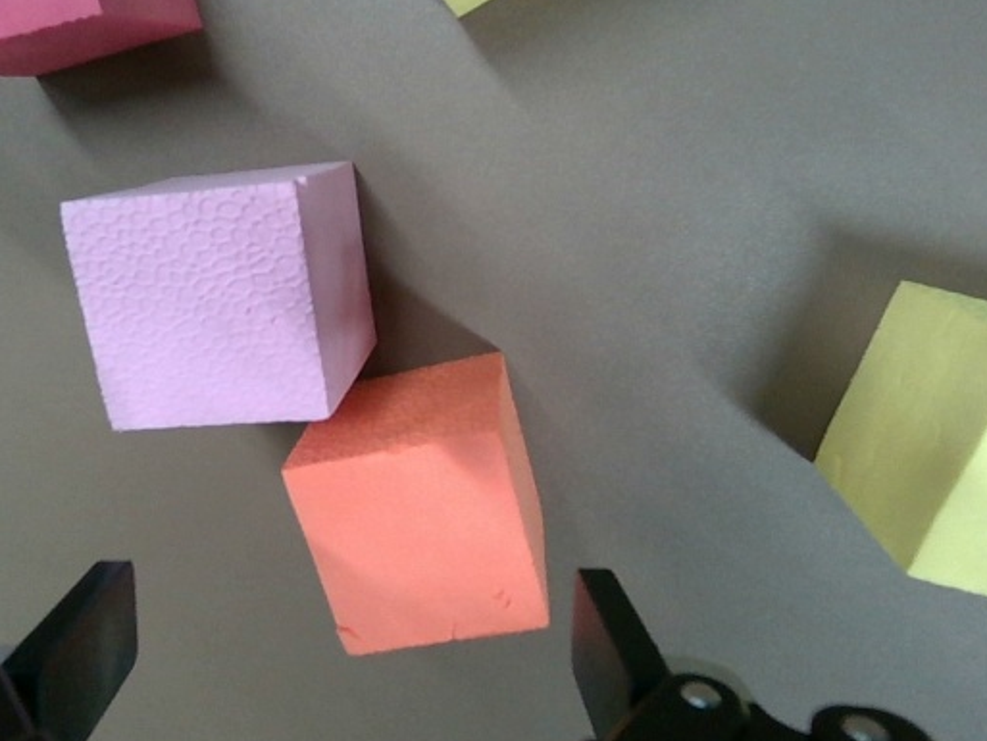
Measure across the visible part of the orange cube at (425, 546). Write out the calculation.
True size ≈ 8.0 cm
Endpoints: (383, 378), (449, 641)
Size in the image = √((449 - 383)² + (641 - 378)²) = 271 px
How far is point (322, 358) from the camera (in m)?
0.182
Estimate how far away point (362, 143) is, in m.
0.228
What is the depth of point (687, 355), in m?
0.234
